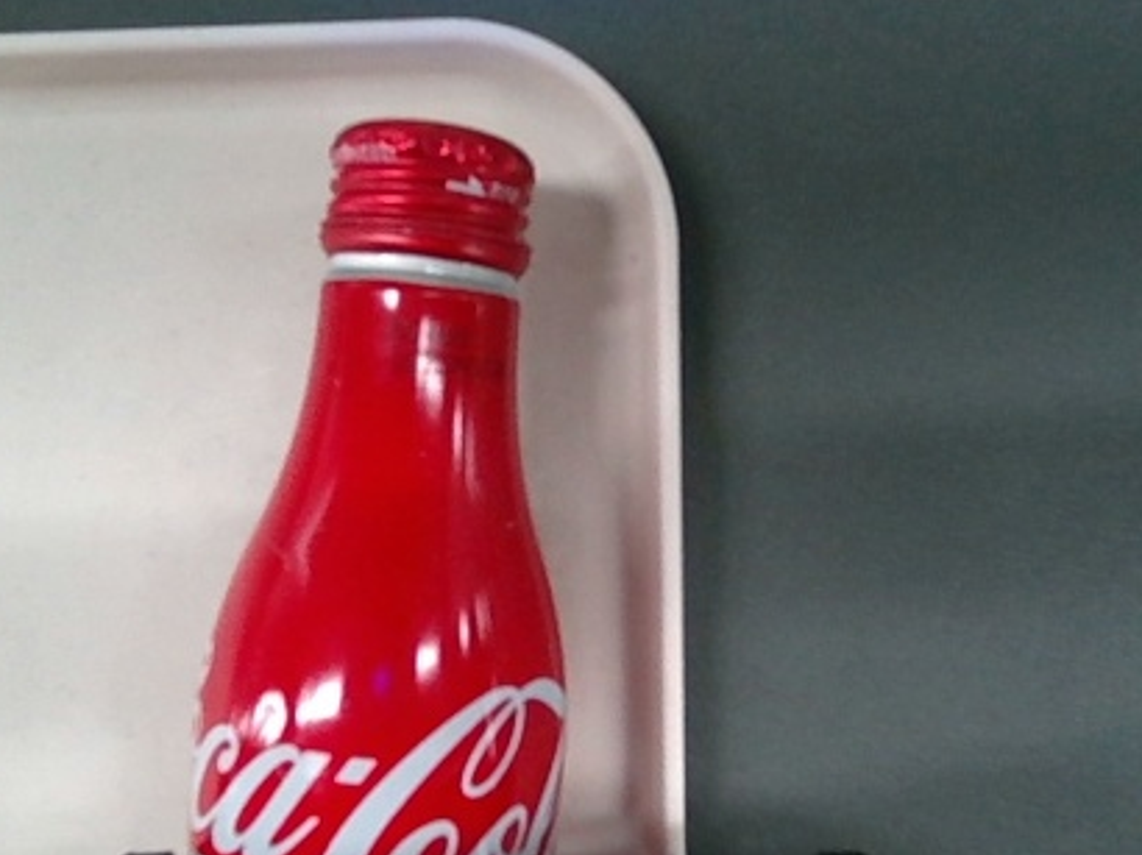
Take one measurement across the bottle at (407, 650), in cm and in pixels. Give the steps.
Real size: about 4.7 cm
Opposite edges: (216, 642), (562, 657)
Apparent size = sqrt((562 - 216)^2 + (657 - 642)^2) = 346 px
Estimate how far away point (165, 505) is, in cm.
18.6
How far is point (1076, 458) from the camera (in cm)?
18.4
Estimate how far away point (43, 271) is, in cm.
18.4
